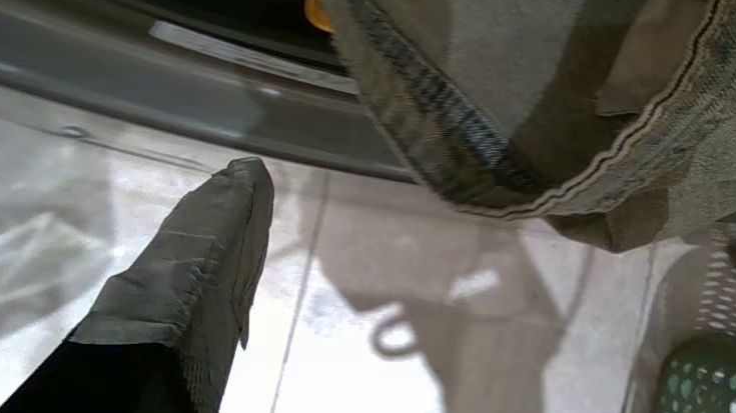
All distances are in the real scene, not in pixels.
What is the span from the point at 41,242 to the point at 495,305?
0.436 metres

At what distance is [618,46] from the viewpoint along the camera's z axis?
0.155m

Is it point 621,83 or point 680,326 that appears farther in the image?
point 680,326

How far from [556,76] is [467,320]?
504 millimetres

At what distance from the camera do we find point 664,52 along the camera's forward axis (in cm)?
13.8

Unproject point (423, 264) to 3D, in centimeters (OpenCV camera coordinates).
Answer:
(5.7, 5.8, 65.0)

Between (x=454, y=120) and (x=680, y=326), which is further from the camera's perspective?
(x=680, y=326)

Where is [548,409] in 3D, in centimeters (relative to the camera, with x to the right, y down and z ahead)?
(18.3, 20.7, 63.9)

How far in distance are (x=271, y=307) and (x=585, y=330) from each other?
318 millimetres

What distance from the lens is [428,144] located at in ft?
0.648

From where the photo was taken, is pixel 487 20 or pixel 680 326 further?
pixel 680 326

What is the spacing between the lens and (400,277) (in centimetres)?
64.9

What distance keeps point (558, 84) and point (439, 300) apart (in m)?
0.497

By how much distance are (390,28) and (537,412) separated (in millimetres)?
536

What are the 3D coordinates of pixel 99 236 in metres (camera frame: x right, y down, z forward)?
(-0.249, 0.028, 0.648)

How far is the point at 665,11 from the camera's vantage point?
0.143m

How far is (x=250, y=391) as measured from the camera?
63.6 cm

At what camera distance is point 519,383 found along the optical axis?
0.641m

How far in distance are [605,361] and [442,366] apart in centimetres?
17.2

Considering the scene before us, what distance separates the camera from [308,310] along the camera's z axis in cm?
64.4

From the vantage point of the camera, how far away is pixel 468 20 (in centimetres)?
18.3
